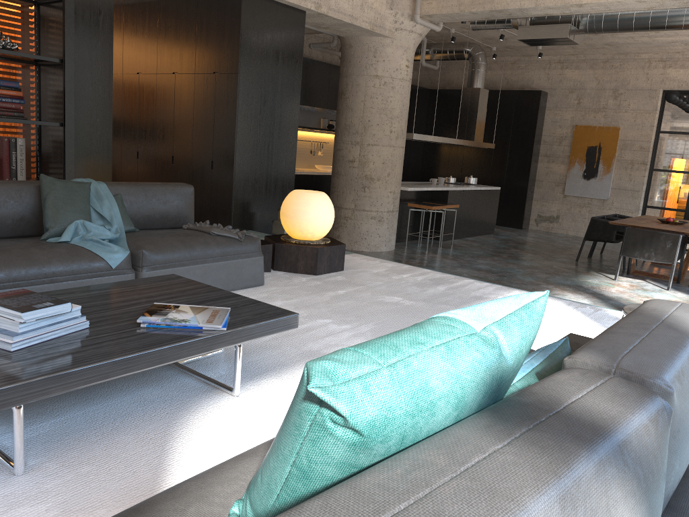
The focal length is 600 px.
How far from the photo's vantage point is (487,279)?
299 inches

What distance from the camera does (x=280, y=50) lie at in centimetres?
681

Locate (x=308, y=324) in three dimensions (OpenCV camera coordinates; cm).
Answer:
(-21, 39, 352)

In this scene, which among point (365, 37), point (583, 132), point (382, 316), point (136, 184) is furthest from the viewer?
point (583, 132)

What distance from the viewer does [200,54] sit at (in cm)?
674

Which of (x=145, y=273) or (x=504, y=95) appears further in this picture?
(x=504, y=95)

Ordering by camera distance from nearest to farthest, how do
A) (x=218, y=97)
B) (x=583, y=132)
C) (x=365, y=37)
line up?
(x=218, y=97) → (x=365, y=37) → (x=583, y=132)

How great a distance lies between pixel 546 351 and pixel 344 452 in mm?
882

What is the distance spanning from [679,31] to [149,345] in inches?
420

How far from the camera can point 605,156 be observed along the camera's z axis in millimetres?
12471

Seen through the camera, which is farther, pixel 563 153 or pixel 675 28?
pixel 563 153

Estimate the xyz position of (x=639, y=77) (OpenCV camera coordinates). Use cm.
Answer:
(592, -362, 1197)

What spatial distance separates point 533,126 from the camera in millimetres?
12965

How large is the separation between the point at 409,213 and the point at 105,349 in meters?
7.82

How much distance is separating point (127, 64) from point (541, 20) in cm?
539

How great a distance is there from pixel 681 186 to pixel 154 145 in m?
10.1

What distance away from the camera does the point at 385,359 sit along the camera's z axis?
2.72 feet

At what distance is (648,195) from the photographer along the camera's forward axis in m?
12.3

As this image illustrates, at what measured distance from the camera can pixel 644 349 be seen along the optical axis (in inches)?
49.6

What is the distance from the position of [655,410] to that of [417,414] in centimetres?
46

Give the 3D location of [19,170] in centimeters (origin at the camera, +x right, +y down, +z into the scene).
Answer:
(-273, -74, 501)

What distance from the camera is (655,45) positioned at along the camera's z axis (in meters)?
11.0

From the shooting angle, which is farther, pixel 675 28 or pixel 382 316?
pixel 675 28
